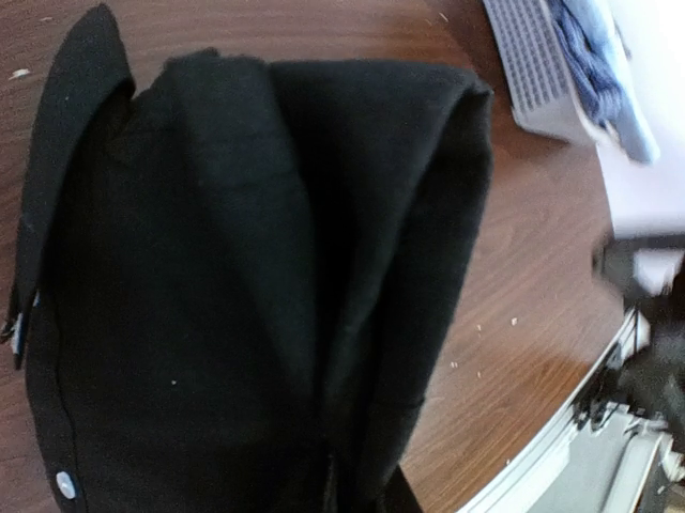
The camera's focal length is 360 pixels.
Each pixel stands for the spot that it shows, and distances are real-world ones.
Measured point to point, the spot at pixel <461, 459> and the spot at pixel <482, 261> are 0.211 m apart.
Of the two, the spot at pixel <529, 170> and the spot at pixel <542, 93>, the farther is the spot at pixel <529, 170>.
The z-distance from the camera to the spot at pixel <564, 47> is 0.256 m.
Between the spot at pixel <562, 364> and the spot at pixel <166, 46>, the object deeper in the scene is the spot at pixel <562, 364>.
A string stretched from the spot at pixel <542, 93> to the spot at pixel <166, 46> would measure 0.364 m.
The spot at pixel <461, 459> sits 0.335 m from the camera.
